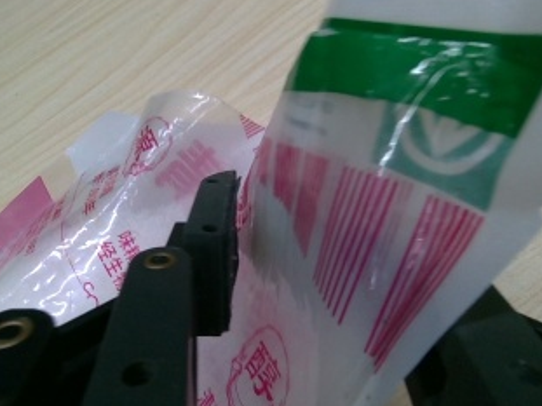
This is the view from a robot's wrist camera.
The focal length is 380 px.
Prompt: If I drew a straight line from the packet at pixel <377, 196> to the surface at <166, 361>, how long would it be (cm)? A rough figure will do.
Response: 4 cm.

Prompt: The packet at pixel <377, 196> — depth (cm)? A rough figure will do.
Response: 6 cm.

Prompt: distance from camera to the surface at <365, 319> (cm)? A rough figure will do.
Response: 6 cm.

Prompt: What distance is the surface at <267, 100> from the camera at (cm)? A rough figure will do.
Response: 17 cm.

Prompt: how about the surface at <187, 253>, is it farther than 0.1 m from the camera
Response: No.

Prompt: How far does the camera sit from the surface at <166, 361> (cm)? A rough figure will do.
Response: 5 cm.

